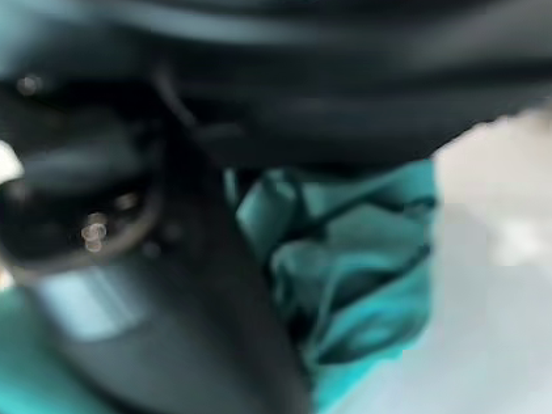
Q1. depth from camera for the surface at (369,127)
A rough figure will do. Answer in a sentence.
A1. It's roughly 3 inches from the lens.

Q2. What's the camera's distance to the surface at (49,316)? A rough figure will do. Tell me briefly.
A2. Roughly 2 inches.

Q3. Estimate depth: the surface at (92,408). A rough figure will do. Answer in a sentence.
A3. It's roughly 2 inches from the lens.

